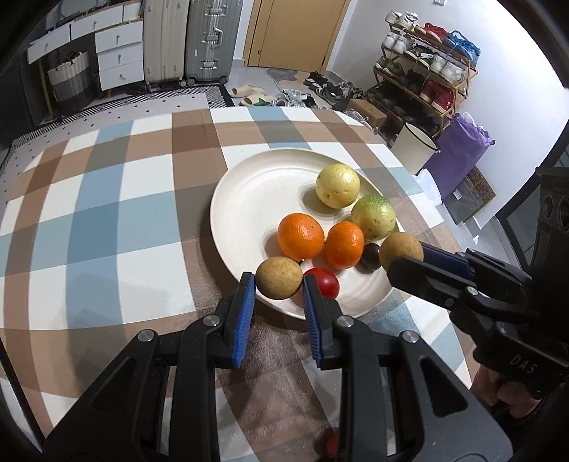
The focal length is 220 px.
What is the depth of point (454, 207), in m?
1.07
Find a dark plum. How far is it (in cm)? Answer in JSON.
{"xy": [371, 257], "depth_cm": 19.5}
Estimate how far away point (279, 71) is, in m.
1.77
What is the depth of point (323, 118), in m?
0.38
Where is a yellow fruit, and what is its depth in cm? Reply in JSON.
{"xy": [337, 186], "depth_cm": 20.7}
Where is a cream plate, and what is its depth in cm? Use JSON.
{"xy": [245, 203], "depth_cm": 21.3}
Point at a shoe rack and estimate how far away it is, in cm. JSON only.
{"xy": [427, 71], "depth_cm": 86.9}
